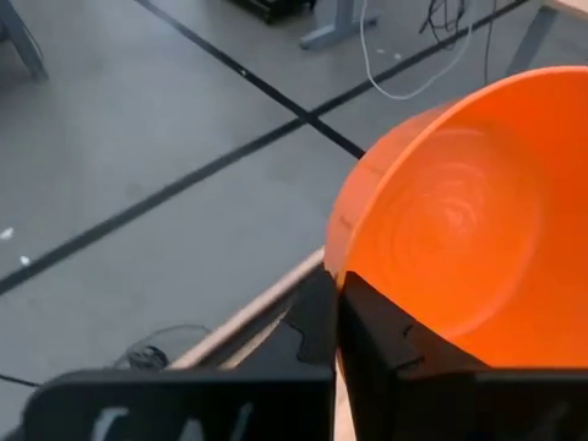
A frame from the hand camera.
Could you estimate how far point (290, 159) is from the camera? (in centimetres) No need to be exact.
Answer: 203 cm
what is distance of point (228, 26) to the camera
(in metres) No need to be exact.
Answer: 2.89 m
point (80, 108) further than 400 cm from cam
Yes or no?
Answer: no
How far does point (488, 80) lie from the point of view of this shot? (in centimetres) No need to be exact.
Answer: 257 cm
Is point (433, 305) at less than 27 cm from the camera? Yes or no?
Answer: yes
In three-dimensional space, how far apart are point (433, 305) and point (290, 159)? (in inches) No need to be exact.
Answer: 75 in
